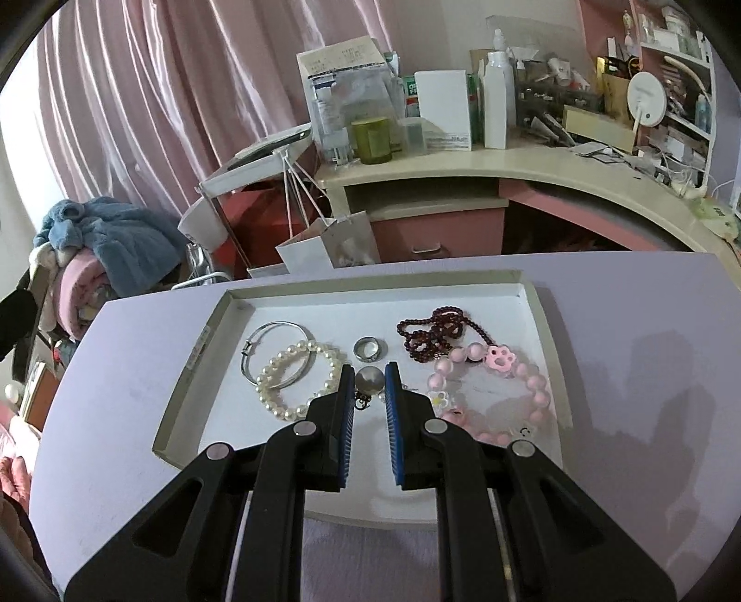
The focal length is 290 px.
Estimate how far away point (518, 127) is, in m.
0.599
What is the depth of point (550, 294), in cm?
22.5
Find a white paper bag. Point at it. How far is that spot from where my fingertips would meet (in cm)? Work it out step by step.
Where the fingertips would meet: pixel (372, 380), depth ≈ 12.9 cm
White paper bag: pixel (328, 245), depth ≈ 53.5 cm
Forward = object depth − fingertip depth = 53.5 − 12.9 = 40.6 cm
Right of the fingertips ≈ -8.1 cm
Down from the fingertips ≈ -14.4 cm
Total distance = √(forward² + right² + down²) = √(40.6² + (-8.1)² + (-14.4)²) = 43.8 cm
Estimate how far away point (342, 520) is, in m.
0.126
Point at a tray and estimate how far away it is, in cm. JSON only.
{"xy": [212, 404], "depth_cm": 21.6}
